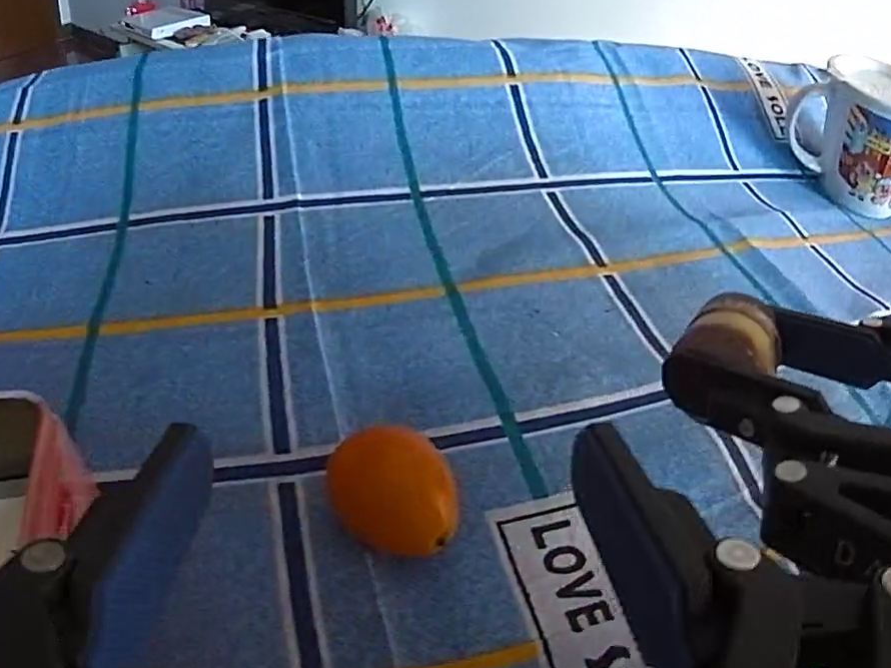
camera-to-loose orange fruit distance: 15.5 cm
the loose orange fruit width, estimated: 3.6 cm
